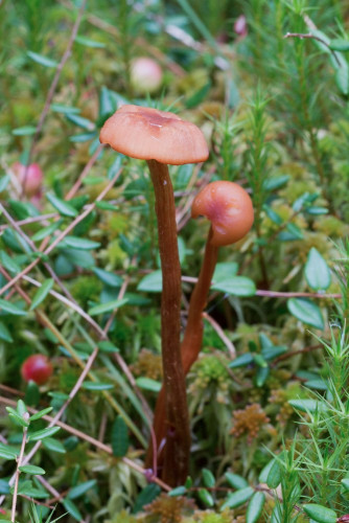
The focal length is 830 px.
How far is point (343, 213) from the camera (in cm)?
28.9
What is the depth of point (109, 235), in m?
0.290
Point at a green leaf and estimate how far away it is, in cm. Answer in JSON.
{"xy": [236, 287], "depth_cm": 24.3}
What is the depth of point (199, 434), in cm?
27.0
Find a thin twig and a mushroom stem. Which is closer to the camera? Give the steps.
Thin twig: at (278, 293), depth ≈ 25.5 cm
Mushroom stem: at (172, 333), depth ≈ 21.7 cm
Depths: 21.7 < 25.5
Closer to the camera: mushroom stem
